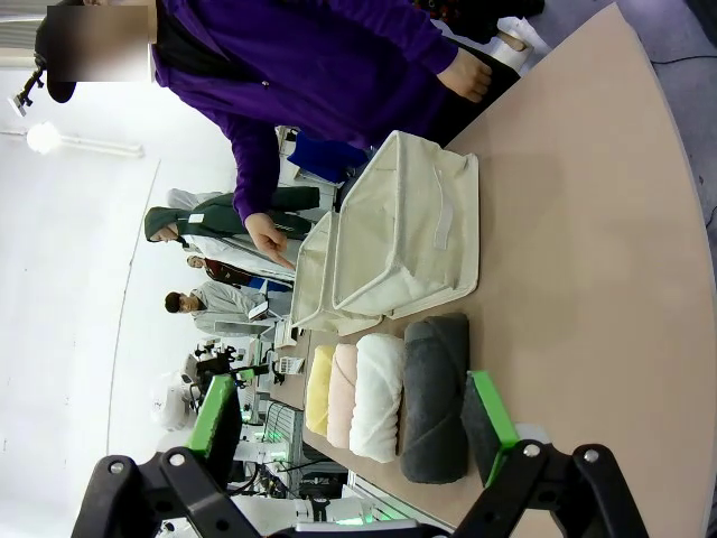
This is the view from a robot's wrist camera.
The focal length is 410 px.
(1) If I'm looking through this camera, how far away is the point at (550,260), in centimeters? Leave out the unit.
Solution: 41
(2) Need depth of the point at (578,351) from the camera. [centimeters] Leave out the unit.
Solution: 35
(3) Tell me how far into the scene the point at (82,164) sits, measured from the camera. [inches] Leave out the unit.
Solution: 194
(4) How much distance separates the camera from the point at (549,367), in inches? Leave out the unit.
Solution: 15
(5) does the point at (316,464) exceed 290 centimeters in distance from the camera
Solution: no
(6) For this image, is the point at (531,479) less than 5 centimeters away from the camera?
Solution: no
